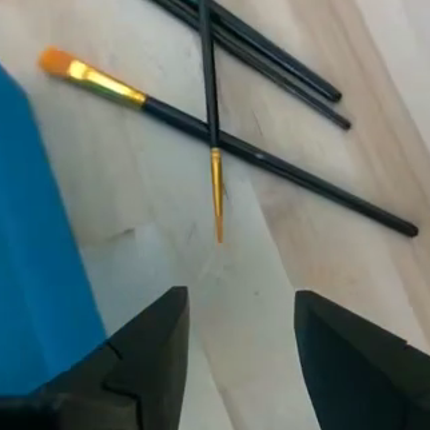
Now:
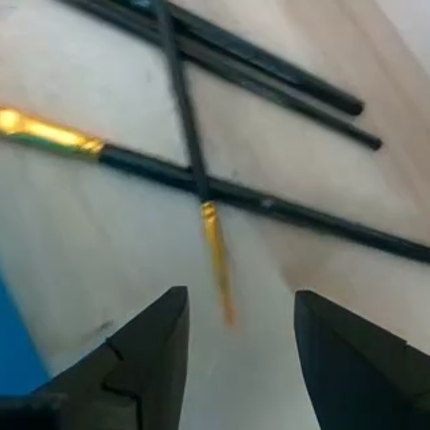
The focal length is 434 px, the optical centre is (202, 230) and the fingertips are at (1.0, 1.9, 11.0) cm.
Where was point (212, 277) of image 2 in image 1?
[211, 205]
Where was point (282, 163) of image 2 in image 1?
[276, 130]
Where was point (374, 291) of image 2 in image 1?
[330, 235]
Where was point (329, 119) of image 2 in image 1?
[315, 102]
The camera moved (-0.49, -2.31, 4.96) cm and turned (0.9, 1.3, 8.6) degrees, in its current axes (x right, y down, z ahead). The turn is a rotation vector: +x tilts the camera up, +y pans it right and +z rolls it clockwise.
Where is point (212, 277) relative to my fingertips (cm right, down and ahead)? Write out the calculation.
Match in image 1: (211, 205)
Lens distortion: small
Corrected for the turn = (211, 205) rotated by (-0.9, -1.3, -8.6) degrees = (198, 211)
Parallax in y = 211 - 277 = -66 px
Pixels from centre = 211 - 230 = -19 px
Depth = (focal length × move down - pixels from centre × move ahead) / parallax = (434 × (-2.31) - (-19) × 4.96) / (-66) = (-1002.54 - (-94.24)) / (-66) = -908.3 / (-66) = 13.8 cm
Right of the camera = (x - centre x) × depth / focal length = (212 - 202) × 13.8 / 434 = 0.3 cm
Down from the camera = (y - centre y) × depth / focal length = (277 - 230) × 13.8 / 434 = 1.5 cm
Offset = (right, down, depth) - fingertips = (0.3, 1.5, 13.8) - (1.0, 1.9, 11.0) = (-0.7, -0.4, 2.8) cm
If I closed now, would that point be between the fingertips? no
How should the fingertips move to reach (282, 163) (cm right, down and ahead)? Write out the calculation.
Match in image 1: (276, 130)
Lens distortion: small
Corrected for the turn = (276, 130) rotated by (-0.9, -1.3, -8.6) degrees = (251, 128)
Parallax in y = 128 - 163 = -35 px
Pixels from centre = 128 - 230 = -102 px
Depth = (focal length × move down - pixels from centre × move ahead) / parallax = (434 × (-2.31) - (-102) × 4.96) / (-35) = (-1002.54 - (-505.92)) / (-35) = -496.62 / (-35) = 14.2 cm
Right of the camera = (x - centre x) × depth / focal length = (282 - 202) × 14.2 / 434 = 2.6 cm
Down from the camera = (y - centre y) × depth / focal length = (163 - 230) × 14.2 / 434 = -2.2 cm
Offset = (right, down, depth) - fingertips = (2.6, -2.2, 14.2) - (1.0, 1.9, 11.0) = (1.6, -4.1, 3.2) cm
If I closed now, would that point be between the fingertips? no
